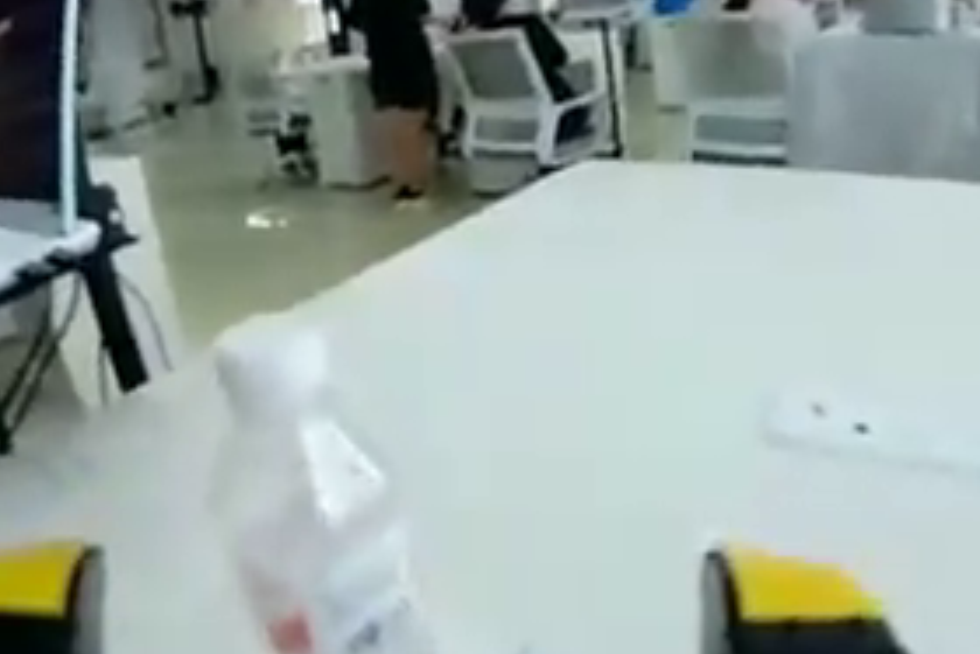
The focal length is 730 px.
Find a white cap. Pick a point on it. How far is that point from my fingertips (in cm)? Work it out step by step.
Where the fingertips would meet: at (450, 535), depth: about 12.8 cm
White cap: at (274, 358), depth: about 20.0 cm
Forward = object depth - fingertip depth = 20.0 - 12.8 = 7.2 cm
Right of the fingertips: about -4.3 cm
Down from the fingertips: about -2.2 cm
Total distance = sqrt(forward^2 + right^2 + down^2) = sqrt(7.2^2 + (-4.3)^2 + (-2.2)^2) = 8.7 cm
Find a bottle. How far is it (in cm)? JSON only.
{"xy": [299, 491], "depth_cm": 20.3}
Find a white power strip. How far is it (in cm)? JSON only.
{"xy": [803, 417], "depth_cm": 38.7}
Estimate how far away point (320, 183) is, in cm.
479.9
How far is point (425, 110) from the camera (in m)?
3.639
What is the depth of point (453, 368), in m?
0.541
